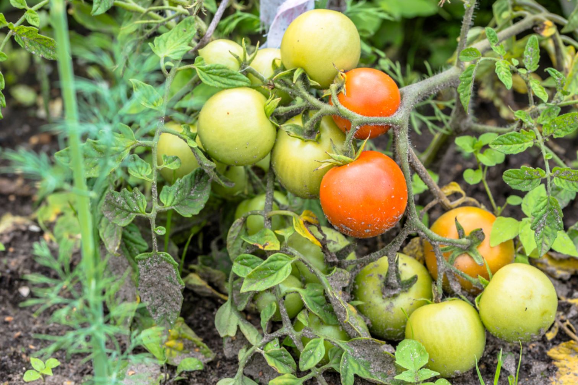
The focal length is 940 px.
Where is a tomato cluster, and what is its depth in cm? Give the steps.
Location: (354, 200)
Edges: (207, 47), (512, 341)
Apparent size = √((512 − 207)² + (341 − 47)²) = 424 px
Actual size ≈ 28.5 cm
Depth = focal length × actual size / apparent size = 940 × 28.5 / 424 = 63.2 cm
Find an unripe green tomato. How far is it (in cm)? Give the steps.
Location: (396, 304)
Edges: (370, 332), (414, 258)
Apparent size = √((414 − 370)² + (332 − 258)²) = 86 px
Actual size ≈ 6.1 cm
Depth = focal length × actual size / apparent size = 940 × 6.1 / 86 = 66.7 cm
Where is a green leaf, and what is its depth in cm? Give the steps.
Location: (160, 287)
Edges: (152, 253), (169, 327)
Apparent size = √((169 − 152)² + (327 − 253)²) = 76 px
Actual size ≈ 5.0 cm
Depth = focal length × actual size / apparent size = 940 × 5.0 / 76 = 61.8 cm
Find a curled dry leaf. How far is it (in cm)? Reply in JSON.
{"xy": [575, 372], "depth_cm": 67.0}
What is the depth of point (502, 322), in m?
0.635
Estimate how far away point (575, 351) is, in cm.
69.2
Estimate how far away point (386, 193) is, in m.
0.602
